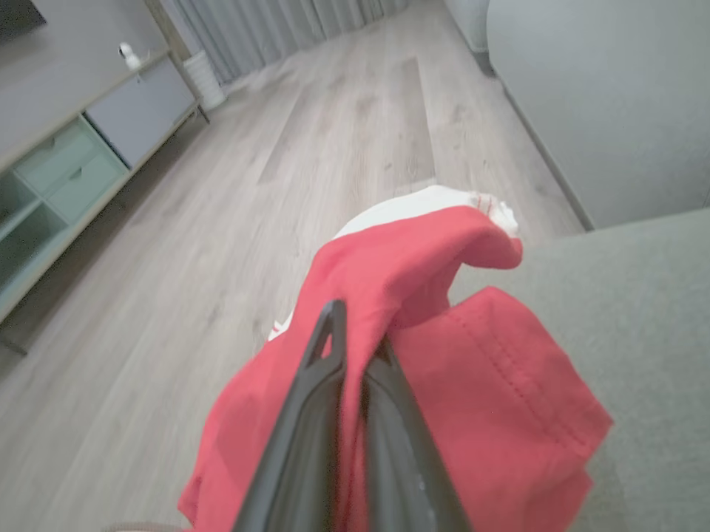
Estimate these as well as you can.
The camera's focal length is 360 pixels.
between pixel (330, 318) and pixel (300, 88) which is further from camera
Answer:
pixel (300, 88)
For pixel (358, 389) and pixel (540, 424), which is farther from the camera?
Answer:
pixel (540, 424)
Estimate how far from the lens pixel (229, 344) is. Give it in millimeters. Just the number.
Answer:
910
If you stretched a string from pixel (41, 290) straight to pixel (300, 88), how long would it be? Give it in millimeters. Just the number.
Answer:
1829
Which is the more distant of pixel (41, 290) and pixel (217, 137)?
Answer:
pixel (217, 137)
